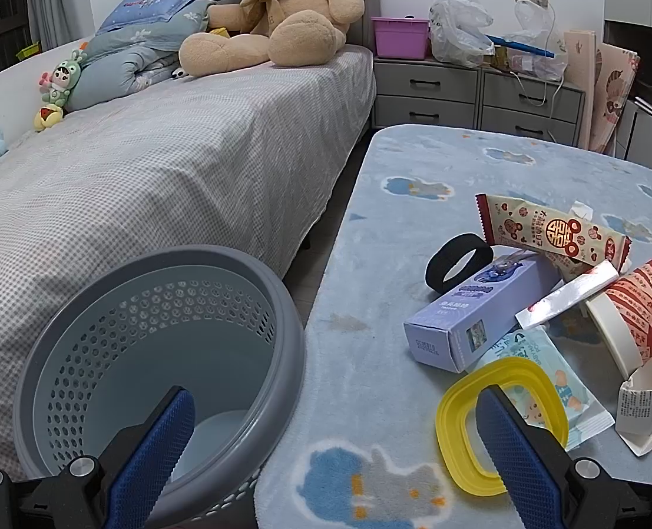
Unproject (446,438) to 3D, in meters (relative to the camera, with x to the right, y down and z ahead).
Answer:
(0.068, 0.097, 0.179)

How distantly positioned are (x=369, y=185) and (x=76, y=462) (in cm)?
41.6

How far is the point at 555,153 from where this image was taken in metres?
0.529

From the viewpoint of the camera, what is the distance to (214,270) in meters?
0.334

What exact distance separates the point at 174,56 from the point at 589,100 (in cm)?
178.7

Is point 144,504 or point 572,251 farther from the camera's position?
point 572,251

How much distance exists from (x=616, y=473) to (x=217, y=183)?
0.582m

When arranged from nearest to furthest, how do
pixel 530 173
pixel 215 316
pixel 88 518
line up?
pixel 88 518, pixel 215 316, pixel 530 173

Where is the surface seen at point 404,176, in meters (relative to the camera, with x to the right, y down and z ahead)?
(0.101, -0.115, 0.455)

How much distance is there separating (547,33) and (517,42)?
146 mm

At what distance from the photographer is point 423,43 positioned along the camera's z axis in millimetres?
1268

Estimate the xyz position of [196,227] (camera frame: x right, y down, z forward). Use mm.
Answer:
(-185, -55, 495)

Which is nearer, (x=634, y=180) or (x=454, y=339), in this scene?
(x=454, y=339)

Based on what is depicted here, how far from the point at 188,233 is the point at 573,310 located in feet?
1.534

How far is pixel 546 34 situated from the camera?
1.053 metres

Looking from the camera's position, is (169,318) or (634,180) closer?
(169,318)

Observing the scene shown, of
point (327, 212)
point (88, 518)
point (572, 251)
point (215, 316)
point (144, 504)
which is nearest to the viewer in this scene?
point (88, 518)

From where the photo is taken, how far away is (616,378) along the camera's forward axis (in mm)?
199

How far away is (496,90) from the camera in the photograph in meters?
1.282

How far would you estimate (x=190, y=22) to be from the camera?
1.225 meters

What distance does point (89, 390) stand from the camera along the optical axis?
308 millimetres

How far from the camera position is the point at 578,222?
21.7cm

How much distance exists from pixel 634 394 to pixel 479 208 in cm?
18.2
